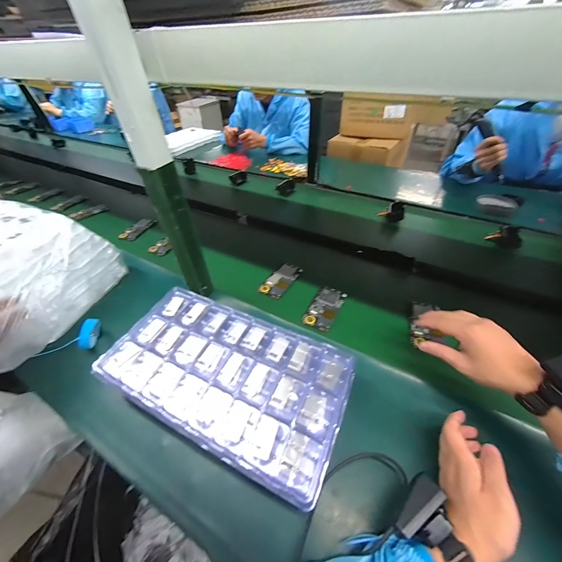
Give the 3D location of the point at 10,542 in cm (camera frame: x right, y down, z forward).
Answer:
(-101.2, 97.8, 94.6)

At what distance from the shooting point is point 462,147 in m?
1.117

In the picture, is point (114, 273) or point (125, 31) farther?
point (114, 273)

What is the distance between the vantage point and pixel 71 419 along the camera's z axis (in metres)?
0.437

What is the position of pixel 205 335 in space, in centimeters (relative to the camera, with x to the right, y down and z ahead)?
(-13.7, 9.9, 46.2)

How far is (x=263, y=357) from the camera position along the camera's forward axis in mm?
424

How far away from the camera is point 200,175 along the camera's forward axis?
1.147 metres

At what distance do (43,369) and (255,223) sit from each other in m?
0.639

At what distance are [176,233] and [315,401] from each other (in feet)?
1.223

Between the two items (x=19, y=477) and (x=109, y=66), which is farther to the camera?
(x=19, y=477)

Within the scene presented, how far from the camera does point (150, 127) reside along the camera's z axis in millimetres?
356

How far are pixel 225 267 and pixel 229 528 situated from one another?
491mm

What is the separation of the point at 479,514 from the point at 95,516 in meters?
0.687

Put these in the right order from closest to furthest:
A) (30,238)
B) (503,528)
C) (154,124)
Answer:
1. (503,528)
2. (154,124)
3. (30,238)

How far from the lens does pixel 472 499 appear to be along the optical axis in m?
0.283

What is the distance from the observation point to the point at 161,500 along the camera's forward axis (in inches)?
14.00

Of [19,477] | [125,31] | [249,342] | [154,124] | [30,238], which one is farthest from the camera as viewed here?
[19,477]

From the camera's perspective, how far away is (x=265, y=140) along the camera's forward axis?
1298mm

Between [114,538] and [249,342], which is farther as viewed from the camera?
[114,538]

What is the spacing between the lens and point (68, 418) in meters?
0.438

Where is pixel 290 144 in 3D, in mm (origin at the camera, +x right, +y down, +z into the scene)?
(48, -705, 1307)

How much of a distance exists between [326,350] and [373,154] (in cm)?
116.0

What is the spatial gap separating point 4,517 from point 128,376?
119.7 centimetres
